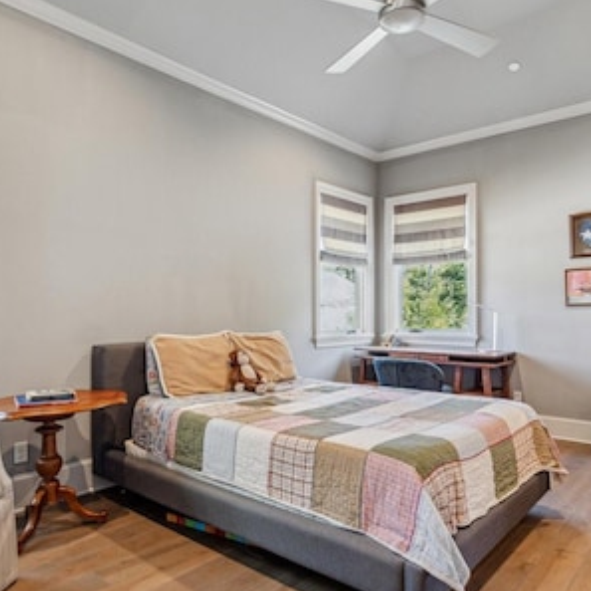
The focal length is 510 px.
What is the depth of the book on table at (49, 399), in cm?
263.5
